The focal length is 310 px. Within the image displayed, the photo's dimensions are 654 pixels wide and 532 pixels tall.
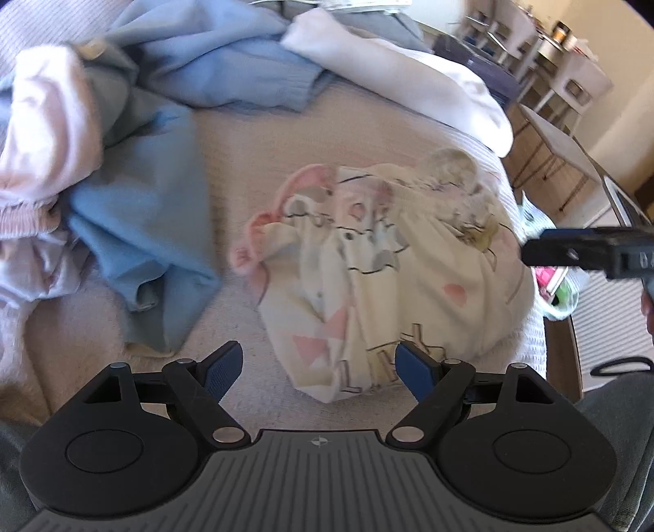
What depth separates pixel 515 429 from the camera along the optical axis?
0.05m

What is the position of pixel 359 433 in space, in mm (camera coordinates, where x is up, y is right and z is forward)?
(-36, 9, 61)

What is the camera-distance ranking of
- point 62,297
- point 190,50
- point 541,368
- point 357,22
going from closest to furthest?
point 62,297 < point 190,50 < point 541,368 < point 357,22

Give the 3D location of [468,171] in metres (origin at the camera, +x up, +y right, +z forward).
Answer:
(0.087, 0.129, 0.228)

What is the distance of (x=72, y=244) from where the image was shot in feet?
0.53

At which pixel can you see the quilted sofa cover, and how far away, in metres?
[368,131], 0.300 metres

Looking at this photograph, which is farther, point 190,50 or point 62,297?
point 190,50

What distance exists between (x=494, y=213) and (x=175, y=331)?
27.0cm

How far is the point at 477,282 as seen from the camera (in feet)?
0.70

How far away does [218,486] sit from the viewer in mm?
44

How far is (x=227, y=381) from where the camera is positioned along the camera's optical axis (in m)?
0.12

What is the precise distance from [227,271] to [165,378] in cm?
13.4

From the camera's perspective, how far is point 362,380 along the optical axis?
17.2 cm

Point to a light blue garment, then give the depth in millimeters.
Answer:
(155, 213), 173 millimeters

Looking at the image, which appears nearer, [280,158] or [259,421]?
[259,421]

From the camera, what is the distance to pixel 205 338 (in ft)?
0.64

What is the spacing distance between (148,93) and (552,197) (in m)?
1.72

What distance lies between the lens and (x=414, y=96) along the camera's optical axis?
30.4 centimetres

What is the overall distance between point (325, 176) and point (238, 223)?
0.07m
